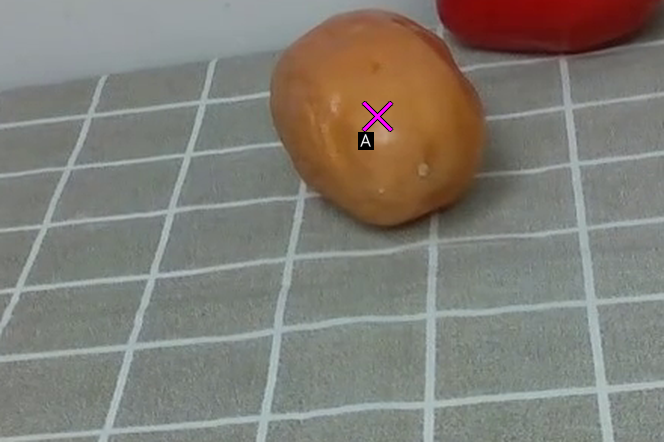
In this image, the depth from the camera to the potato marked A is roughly 405 millimetres.
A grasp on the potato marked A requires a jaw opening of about 61 millimetres.
